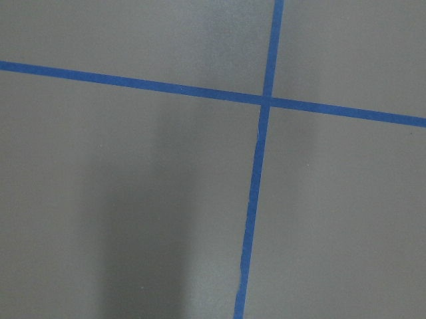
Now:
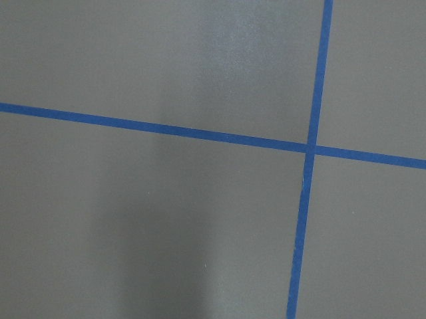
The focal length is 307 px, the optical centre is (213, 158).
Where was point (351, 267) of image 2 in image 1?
[305, 219]
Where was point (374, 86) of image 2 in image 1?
[331, 36]
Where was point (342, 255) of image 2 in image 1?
[296, 207]
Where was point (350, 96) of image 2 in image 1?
[306, 47]
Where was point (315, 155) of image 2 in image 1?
[270, 107]
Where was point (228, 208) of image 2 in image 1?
[182, 161]
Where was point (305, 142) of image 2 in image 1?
[261, 94]
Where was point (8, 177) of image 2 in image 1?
out of view
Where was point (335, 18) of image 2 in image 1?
out of view
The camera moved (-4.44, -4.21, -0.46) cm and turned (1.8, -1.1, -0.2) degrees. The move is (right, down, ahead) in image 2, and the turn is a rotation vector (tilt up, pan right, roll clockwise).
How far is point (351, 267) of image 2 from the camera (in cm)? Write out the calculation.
Match in image 1: (305, 219)
Lens distortion: small
Without the rotation = (305, 219) rotated by (-1.8, 1.1, 0.2) degrees = (312, 230)
Shift in x = 312 - 351 = -39 px
Pixels from centre = 312 - 213 = 99 px
Depth = (focal length * move right - pixels from centre * move ahead) / shift = (307 * (-4.44) - 99 * (-0.46)) / (-39) = (-1363.08 - (-45.54)) / (-39) = -1317.54 / (-39) = 33.8 cm
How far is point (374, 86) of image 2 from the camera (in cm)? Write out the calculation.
Match in image 1: (331, 36)
Lens distortion: small
Without the rotation = (331, 36) rotated by (-1.8, 1.1, 0.2) degrees = (337, 47)
Shift in y = 47 - 86 = -39 px
Pixels from centre = 47 - 158 = -111 px
Depth = (focal length * move down - pixels from centre * move ahead) / shift = (307 * (-4.21) - (-111) * (-0.46)) / (-39) = (-1292.47 - 51.06) / (-39) = -1343.53 / (-39) = 34.4 cm
